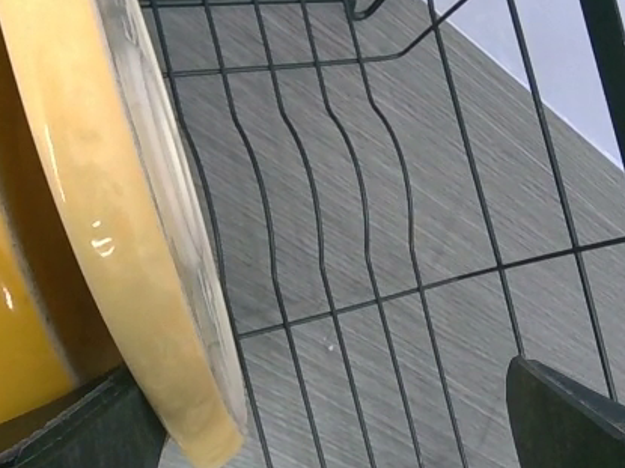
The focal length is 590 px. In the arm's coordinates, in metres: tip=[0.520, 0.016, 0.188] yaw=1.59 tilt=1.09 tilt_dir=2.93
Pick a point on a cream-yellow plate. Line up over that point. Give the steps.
Cream-yellow plate: pixel (76, 36)
Going straight down, the gripper lands at: (207, 388)
Offset right in the image ~ -0.064 m
Offset up in the image ~ 0.050 m
Image right, in the arm's axes = (cos(yaw), sin(yaw)) = (cos(1.59), sin(1.59)) = (-0.019, 1.000)
Image up, in the arm's axes = (-sin(yaw), cos(yaw)) = (-1.000, -0.019)
Move = offset right * image right + offset up * image up = -0.064 * (-0.019, 1.000) + 0.050 * (-1.000, -0.019) = (-0.049, -0.065) m
New position = tip + move = (0.520, 0.016) + (-0.049, -0.065) = (0.471, -0.049) m
Length of the move = sqrt((-0.049)**2 + (-0.065)**2) = 0.081 m
Lined up already (within 0.02 m)? 0.081 >= 0.02, so no
